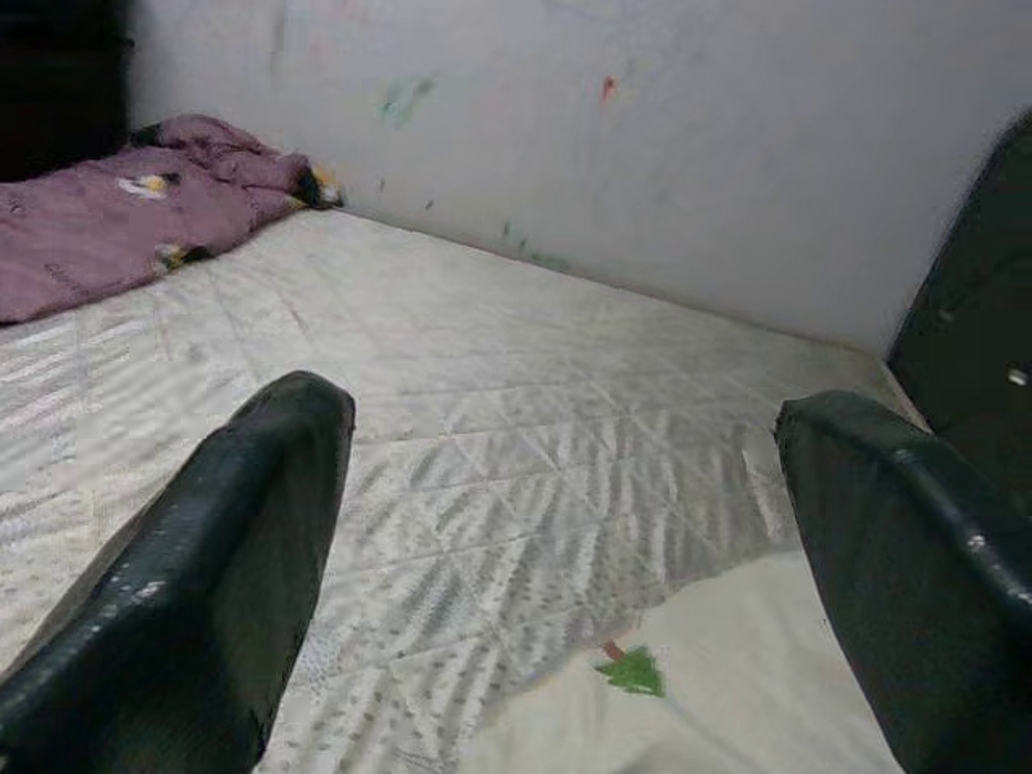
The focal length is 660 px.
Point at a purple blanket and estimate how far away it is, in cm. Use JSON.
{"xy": [94, 229], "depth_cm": 107.9}
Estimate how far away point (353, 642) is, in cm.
52.6
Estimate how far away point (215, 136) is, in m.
1.462
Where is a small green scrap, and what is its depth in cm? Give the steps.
Location: (632, 673)
Edge pixels: (617, 687), (656, 669)
Size in pixels = sqrt((656 - 617)**2 + (687 - 669)**2) = 43 px
Actual size ~ 2.8 cm
Depth = focal length * actual size / size in pixels = 660 * 2.8 / 43 = 43.0 cm
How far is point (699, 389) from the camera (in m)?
1.056
